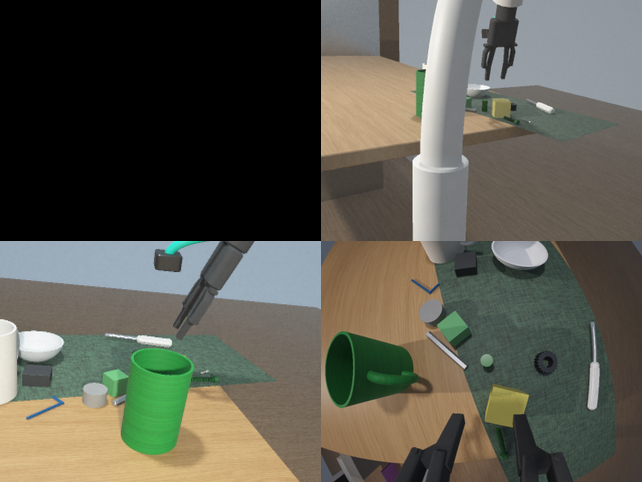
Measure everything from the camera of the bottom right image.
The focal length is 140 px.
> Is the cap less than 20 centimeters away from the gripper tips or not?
yes
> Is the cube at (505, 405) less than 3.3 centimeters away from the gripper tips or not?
no
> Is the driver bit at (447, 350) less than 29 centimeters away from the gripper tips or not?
yes
